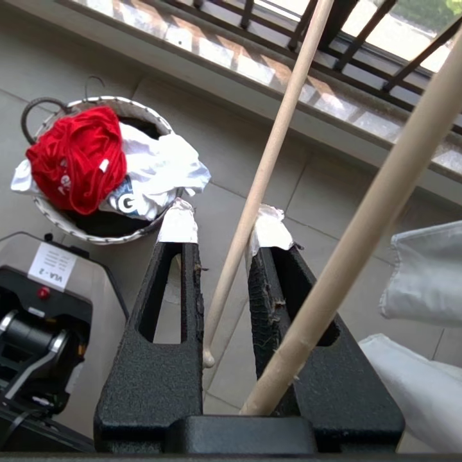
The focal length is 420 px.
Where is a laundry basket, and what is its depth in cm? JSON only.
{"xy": [126, 108], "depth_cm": 106.6}
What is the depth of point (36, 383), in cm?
114.7
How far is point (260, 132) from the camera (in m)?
1.368
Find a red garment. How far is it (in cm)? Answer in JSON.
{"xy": [80, 143], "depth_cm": 95.9}
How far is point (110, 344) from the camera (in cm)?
108.6
